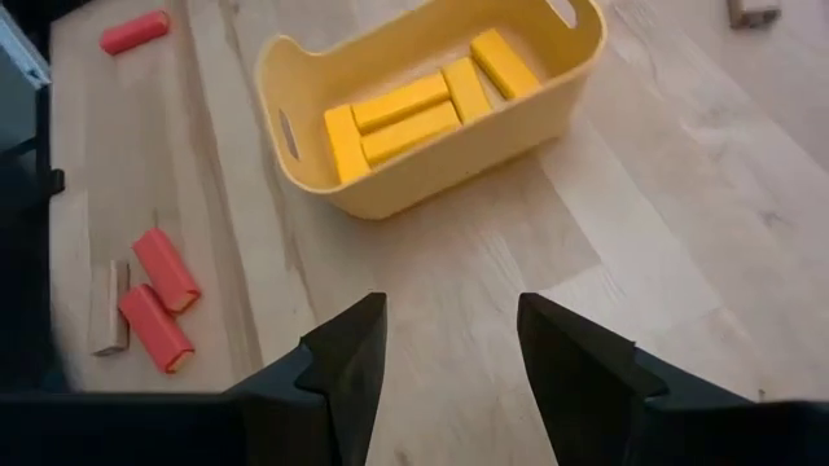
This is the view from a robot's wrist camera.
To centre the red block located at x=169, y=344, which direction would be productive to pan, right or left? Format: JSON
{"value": "left"}
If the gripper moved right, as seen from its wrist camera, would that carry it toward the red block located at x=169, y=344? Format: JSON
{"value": "no"}
